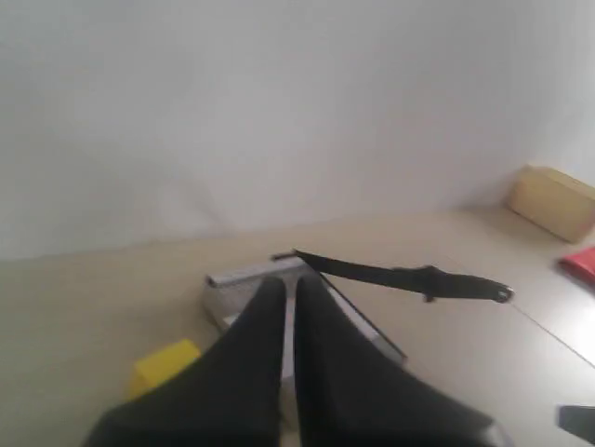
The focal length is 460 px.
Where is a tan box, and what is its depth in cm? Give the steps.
Location: (556, 200)
Opposite edges: (542, 228), (567, 175)
Span in pixels = √((567 - 542)² + (228 - 175)²) = 59 px
Physical span ≈ 16.8 cm
Depth = focal length · physical span / span in pixels = 460 · 16.8 / 59 = 131.0 cm
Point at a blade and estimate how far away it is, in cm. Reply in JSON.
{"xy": [390, 274], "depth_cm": 60.6}
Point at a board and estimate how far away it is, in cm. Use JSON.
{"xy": [238, 277], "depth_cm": 63.2}
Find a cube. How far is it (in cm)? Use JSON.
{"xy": [163, 364], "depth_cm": 45.5}
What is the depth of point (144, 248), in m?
0.721
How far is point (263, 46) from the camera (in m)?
0.651
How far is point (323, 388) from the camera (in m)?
0.064
